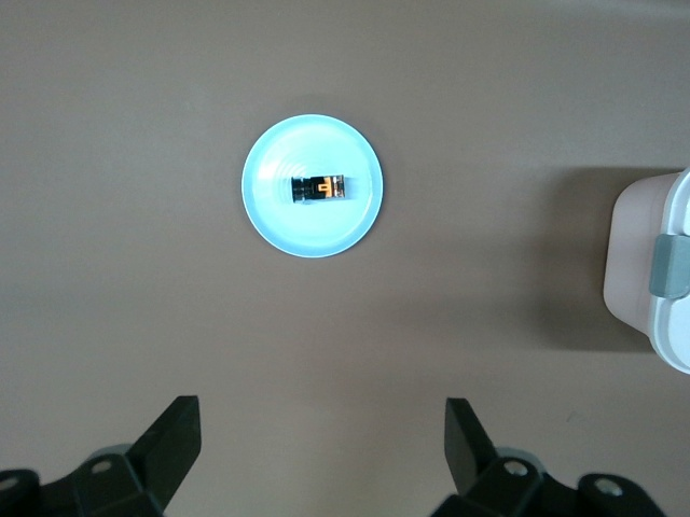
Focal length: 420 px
Prompt: camera to the spot at pixel (x=359, y=443) distance pls
[A] 63 cm
[B] 115 cm
Response: [A] 63 cm

Prompt: Quick one: depth of the spot at pixel (x=248, y=470)?
[A] 64 cm
[B] 36 cm
[C] 112 cm
[D] 20 cm
Response: [A] 64 cm

Prompt: Please tell me the depth of the spot at pixel (x=506, y=161) as seen from the camera.
[A] 26 cm
[B] 12 cm
[C] 56 cm
[D] 5 cm
Response: [C] 56 cm

Prompt: Could you work out the distance between the spot at pixel (x=319, y=163) and the spot at pixel (x=156, y=236)?
[A] 13 cm
[B] 25 cm
[C] 7 cm
[D] 47 cm
Response: [B] 25 cm

Prompt: How far does the spot at pixel (x=248, y=470) sit from the spot at pixel (x=359, y=443)?
[A] 33 cm
[B] 18 cm
[C] 9 cm
[D] 5 cm
Response: [B] 18 cm

Prompt: Depth reading at the spot at pixel (x=156, y=236)?
[A] 29 cm
[B] 58 cm
Response: [B] 58 cm

